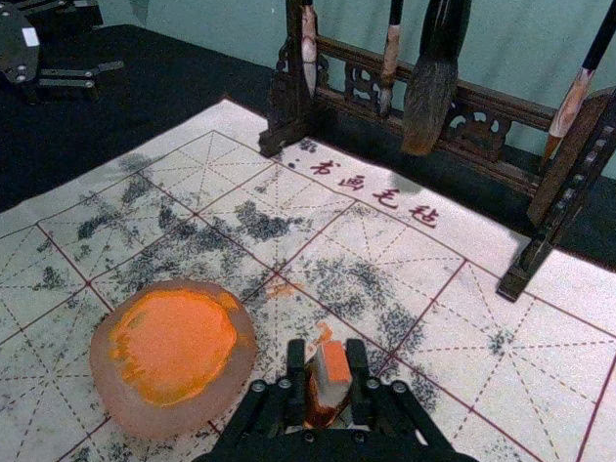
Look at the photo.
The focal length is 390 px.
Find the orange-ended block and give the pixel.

column 332, row 373

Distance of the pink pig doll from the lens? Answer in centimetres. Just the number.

no pink pig doll in this image

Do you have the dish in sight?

yes

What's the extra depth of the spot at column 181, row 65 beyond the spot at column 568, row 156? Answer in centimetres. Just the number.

33.9

